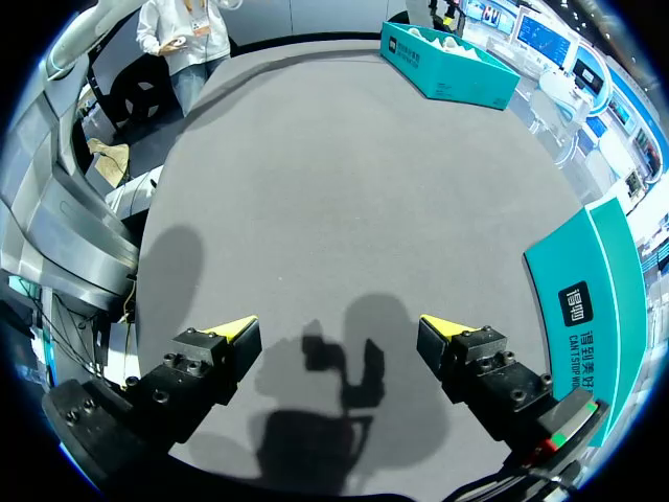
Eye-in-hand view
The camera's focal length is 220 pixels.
Question: Say the depth of point <442, 81>. Give it in centimetres. A rough figure will do. Use a full sentence.
Answer: From where the picture was taken, point <442, 81> is about 38 centimeters away.

Question: From the camera, how far is point <282, 159> in centimetres? A rough figure will do. Use a full sentence.
Answer: The distance from the camera to point <282, 159> comes out to 33 centimeters.

Question: Range to point <385, 225> in centimetres? A rough figure will do. Use a full sentence.
Answer: Measured from the camera, point <385, 225> is 28 centimeters away.

Question: Distance of point <356, 430> from the lens in centimetres? A rough figure will do. Use a full sentence.
Answer: Seen from the camera, point <356, 430> lies at a depth of 18 centimeters.

Question: Is point <476, 298> nearer than 10 centimeters to the camera or not? Answer yes or no.
Answer: No.

Question: What depth would a depth sensor at the camera report for point <370, 128> in centimetres? A rough figure will do. Use a full sentence.
Answer: The distance between the lens and point <370, 128> is 37 centimeters.

Question: please estimate depth for point <249, 64>
Give it in centimetres. A rough figure will do. Use a full sentence.
Answer: Judging by eye, point <249, 64> is 57 centimeters from the camera.

